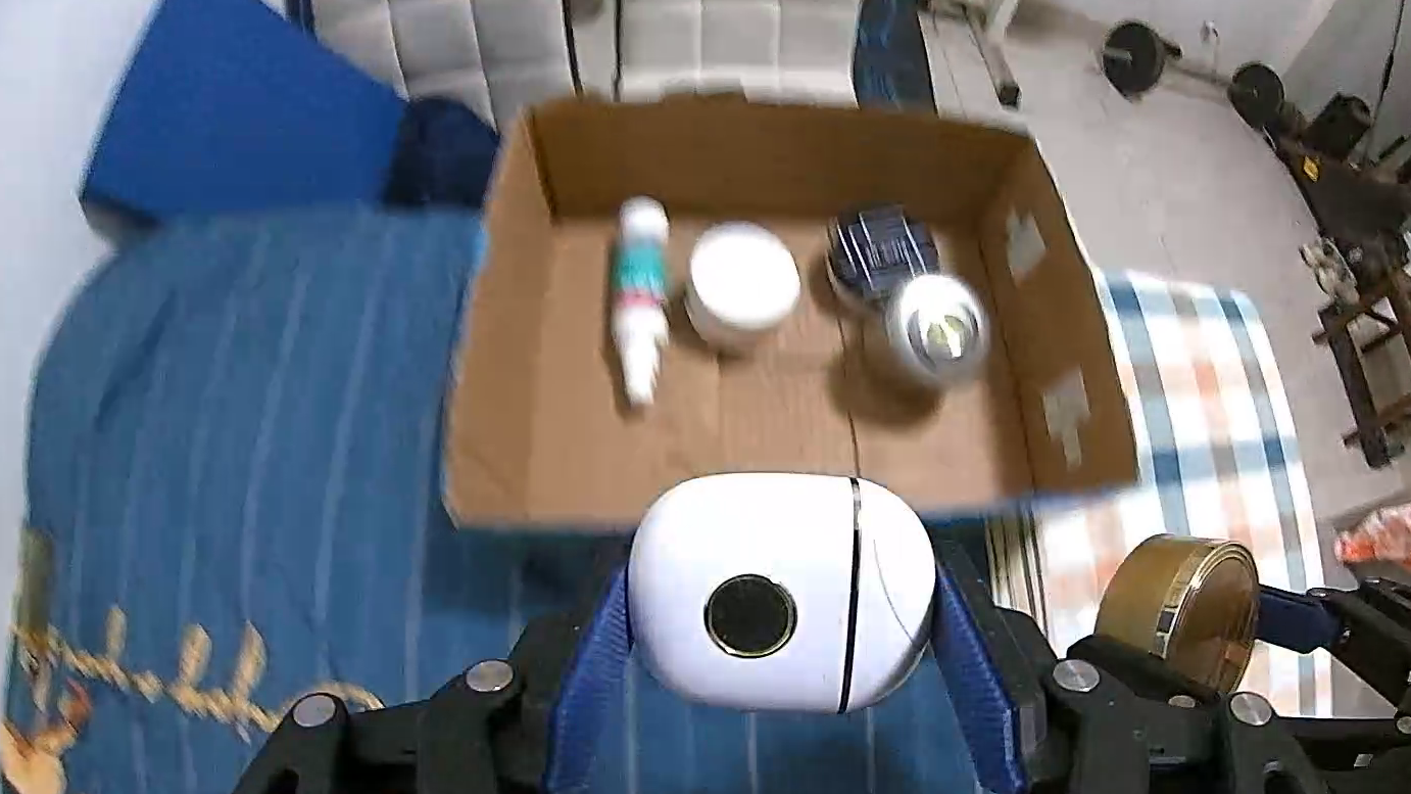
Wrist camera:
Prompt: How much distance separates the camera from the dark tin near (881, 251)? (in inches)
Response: 15.8 in

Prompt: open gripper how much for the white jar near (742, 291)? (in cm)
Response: 7.5 cm

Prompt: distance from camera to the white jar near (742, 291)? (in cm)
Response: 37.1 cm

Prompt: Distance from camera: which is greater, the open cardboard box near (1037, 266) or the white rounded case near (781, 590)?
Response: the open cardboard box

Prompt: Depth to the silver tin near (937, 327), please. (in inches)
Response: 13.8 in

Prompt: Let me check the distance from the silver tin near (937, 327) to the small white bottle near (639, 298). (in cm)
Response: 17.5 cm

